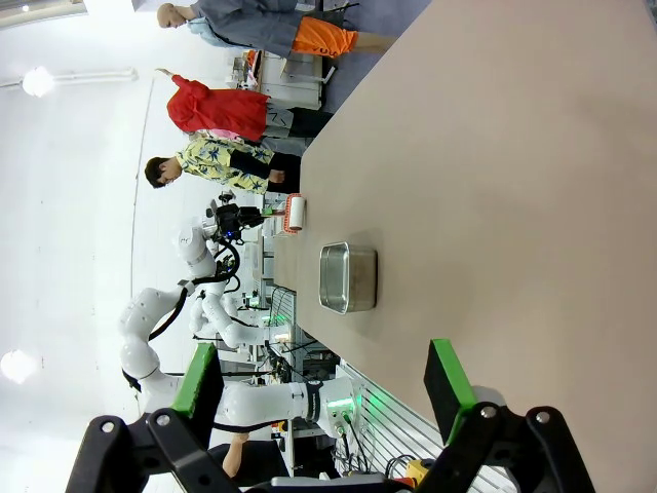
Camera distance of the surface at 515,388? Answer: 0.31 m.
Is the separation between the surface at 53,252 and the camera under 7 m? Answer: Yep.
i need the depth for the surface at 130,34 Answer: 3.80 m.
Distance between the surface at 130,34 and the surface at 312,23 please Answer: 3.48 m.
Please tell me the depth of the surface at 312,23 as seen from the camera. Answer: 1.92 m.
Say the depth of the surface at 489,50. Answer: 0.35 m.
What's the z-distance of the surface at 475,166 from the camera? Answer: 0.39 m.
In this picture, how far from the camera is the surface at 35,451? Answer: 3.67 m.
